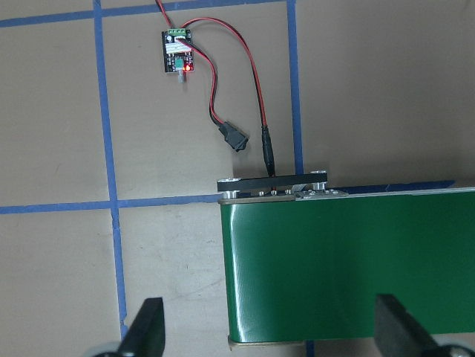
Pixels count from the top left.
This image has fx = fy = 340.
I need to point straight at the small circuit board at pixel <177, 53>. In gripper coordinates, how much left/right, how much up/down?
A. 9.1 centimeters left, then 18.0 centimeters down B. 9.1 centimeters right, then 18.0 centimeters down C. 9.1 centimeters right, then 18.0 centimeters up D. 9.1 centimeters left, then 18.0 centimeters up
D.
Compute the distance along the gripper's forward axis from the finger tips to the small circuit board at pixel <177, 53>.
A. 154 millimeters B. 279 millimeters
B.
